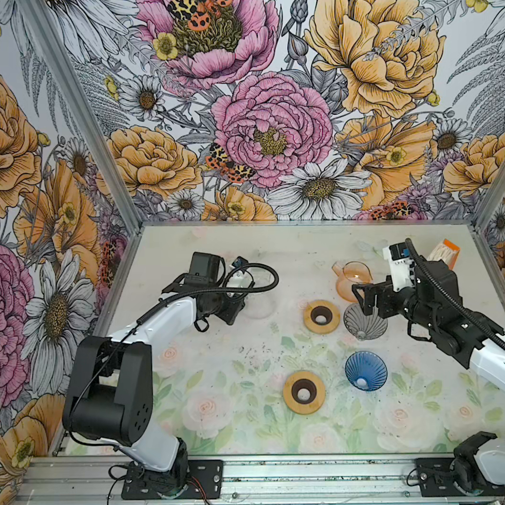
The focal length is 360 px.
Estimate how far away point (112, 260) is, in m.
1.135
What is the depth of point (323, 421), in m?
0.832
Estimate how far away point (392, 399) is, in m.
0.866
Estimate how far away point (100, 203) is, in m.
1.071
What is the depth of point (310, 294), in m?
1.059
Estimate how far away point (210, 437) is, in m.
0.808
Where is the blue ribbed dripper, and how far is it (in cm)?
(368, 372), 87.0 cm
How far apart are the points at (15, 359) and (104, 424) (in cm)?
43.6
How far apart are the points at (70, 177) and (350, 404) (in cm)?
89.6
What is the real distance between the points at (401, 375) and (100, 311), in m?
0.866
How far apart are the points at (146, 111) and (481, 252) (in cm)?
109.9
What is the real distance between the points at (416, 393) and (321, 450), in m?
0.265
